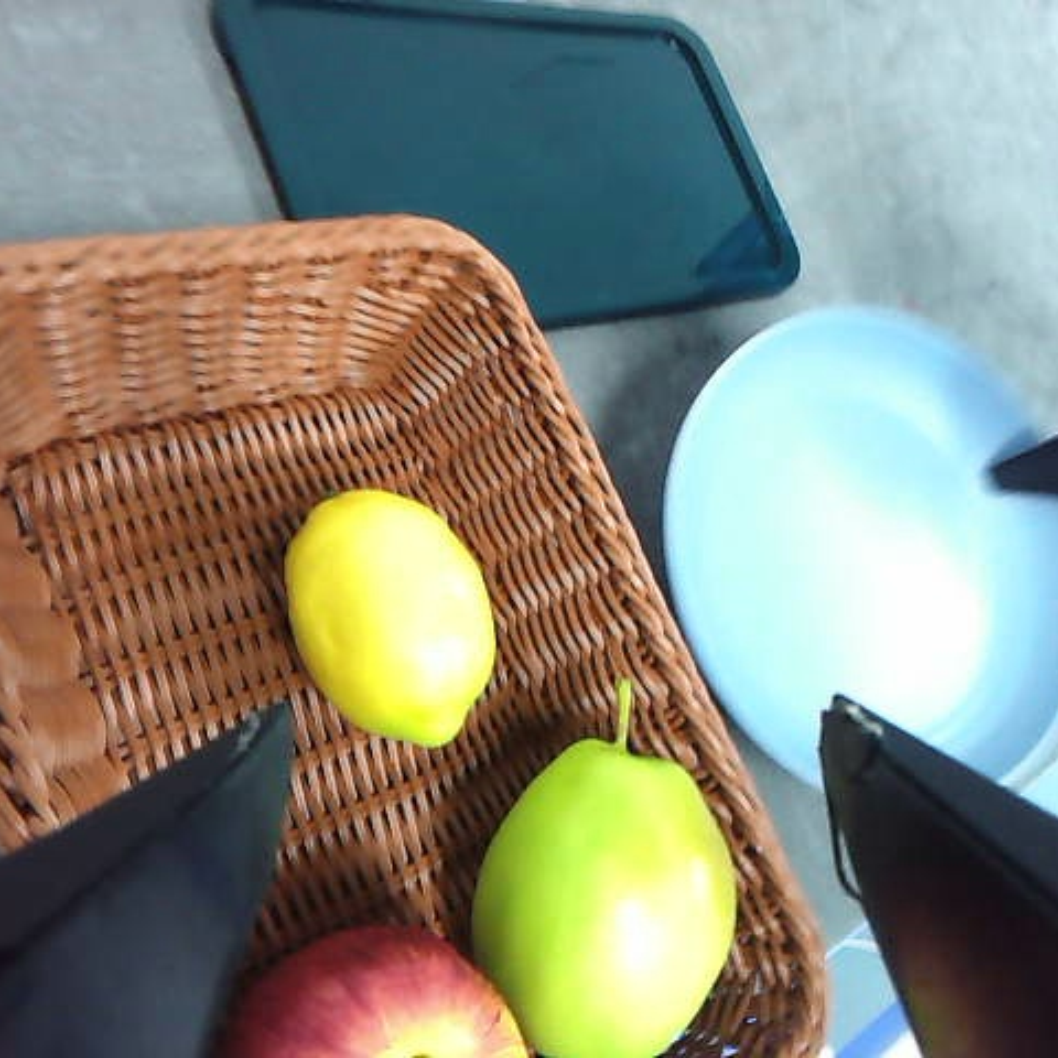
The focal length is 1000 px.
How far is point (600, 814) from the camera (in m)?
0.276
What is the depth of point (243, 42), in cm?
38.7
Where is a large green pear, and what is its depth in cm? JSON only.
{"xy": [607, 895], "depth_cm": 26.5}
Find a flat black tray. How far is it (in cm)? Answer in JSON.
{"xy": [501, 144], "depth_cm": 44.1}
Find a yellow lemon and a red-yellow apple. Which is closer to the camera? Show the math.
Yellow lemon: at (391, 616), depth ≈ 27.7 cm
Red-yellow apple: at (382, 1006), depth ≈ 22.8 cm
Comparison: 22.8 < 27.7
Closer: red-yellow apple
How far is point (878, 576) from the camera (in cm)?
47.4
